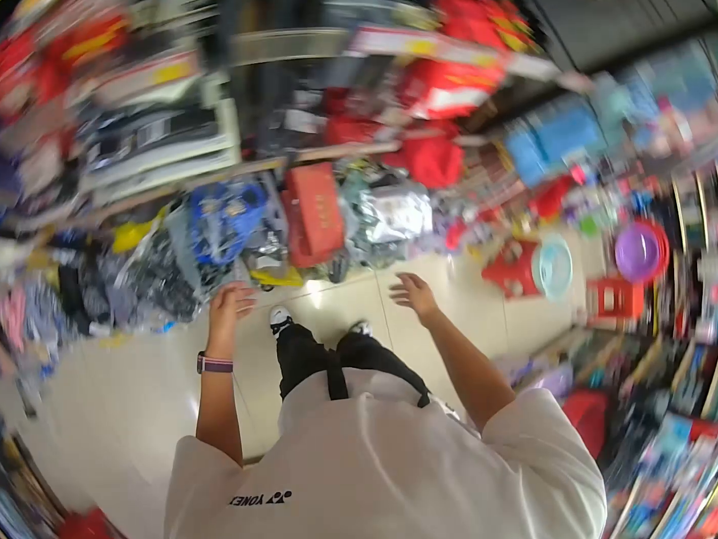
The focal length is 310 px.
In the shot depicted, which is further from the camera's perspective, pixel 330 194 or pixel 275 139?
pixel 330 194

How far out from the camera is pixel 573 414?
1011 millimetres

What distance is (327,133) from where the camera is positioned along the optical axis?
0.686 m

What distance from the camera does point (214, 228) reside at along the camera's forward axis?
84.0 cm

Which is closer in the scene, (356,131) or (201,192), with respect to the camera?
(356,131)

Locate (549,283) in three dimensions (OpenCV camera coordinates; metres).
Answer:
(1.028, 0.074, 1.467)

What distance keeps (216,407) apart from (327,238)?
0.623 m

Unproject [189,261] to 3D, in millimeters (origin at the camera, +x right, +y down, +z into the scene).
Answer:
(-534, -26, 886)

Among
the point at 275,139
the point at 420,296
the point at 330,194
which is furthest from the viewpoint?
the point at 330,194

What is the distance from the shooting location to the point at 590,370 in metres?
1.452

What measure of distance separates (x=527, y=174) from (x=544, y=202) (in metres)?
0.656

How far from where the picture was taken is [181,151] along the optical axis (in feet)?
1.458

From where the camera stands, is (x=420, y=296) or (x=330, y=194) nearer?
(x=420, y=296)

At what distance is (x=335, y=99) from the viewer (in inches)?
24.52

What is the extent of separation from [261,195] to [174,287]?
1.371ft

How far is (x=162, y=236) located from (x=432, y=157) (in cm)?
86.7

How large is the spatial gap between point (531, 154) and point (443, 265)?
1115mm

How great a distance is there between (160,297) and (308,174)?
62.5 cm

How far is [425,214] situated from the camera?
1.086 m

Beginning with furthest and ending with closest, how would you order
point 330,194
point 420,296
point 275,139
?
point 330,194, point 275,139, point 420,296

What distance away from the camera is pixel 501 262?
1.769 meters

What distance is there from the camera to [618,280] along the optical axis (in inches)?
93.31

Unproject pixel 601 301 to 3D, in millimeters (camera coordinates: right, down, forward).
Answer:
(2217, 292, 2225)
